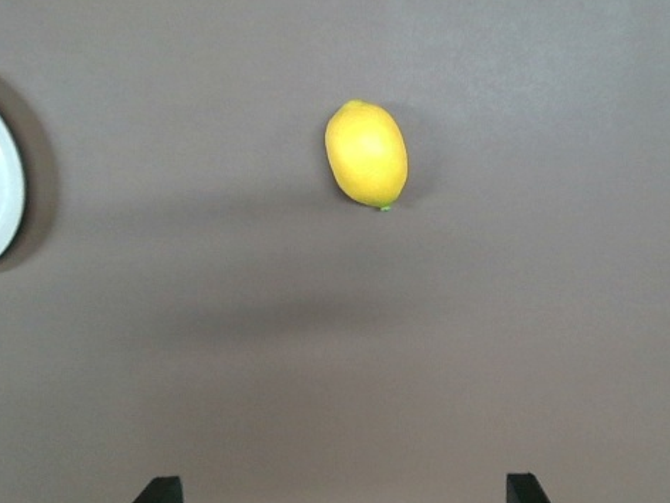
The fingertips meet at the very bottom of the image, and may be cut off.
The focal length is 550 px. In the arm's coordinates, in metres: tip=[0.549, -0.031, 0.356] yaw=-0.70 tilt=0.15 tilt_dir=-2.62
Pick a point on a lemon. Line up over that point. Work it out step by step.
Lemon: pixel (365, 144)
Going straight down, the gripper lands at: (386, 249)
Error right in the picture ≈ -0.014 m
Error up in the picture ≈ 0.096 m
Picture right, in the arm's axes = (cos(yaw), sin(yaw)) = (cos(-0.70), sin(-0.70)) = (0.765, -0.644)
Picture up, in the arm's axes = (-sin(yaw), cos(yaw)) = (0.644, 0.765)
Move = error right × picture right + error up × picture up = -0.014 × (0.765, -0.644) + 0.096 × (0.644, 0.765) = (0.051, 0.082) m
New position = tip + move = (0.549, -0.031) + (0.051, 0.082) = (0.600, 0.051) m
Length of the move = √(0.051² + 0.082²) = 0.097 m
Lined up before the move (within 0.02 m)? 0.097 ≥ 0.02, so no
